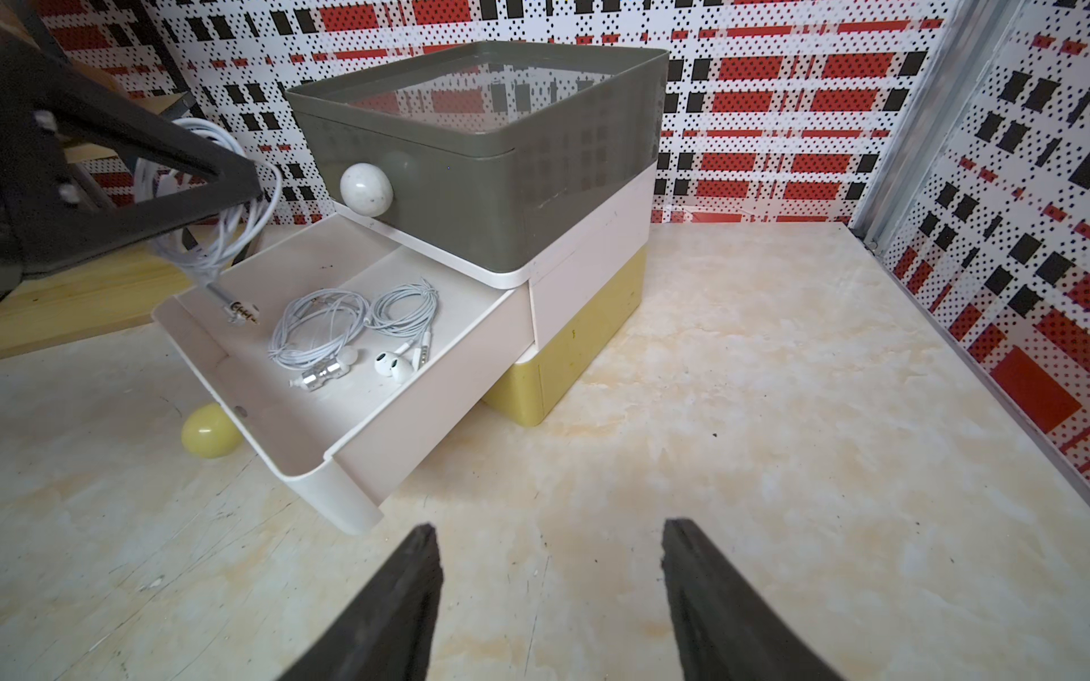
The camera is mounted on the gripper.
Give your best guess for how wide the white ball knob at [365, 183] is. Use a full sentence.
The white ball knob at [365, 183] is roughly 1.1 inches across.
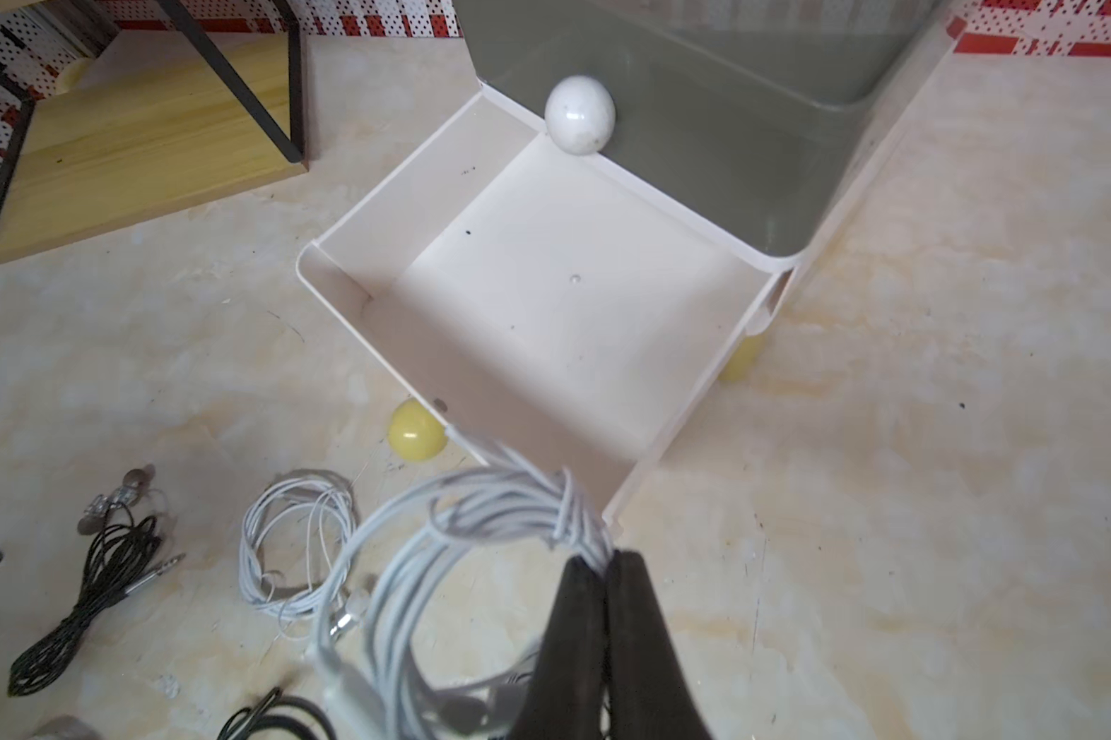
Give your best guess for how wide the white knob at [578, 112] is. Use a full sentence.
The white knob at [578, 112] is roughly 1.1 inches across.
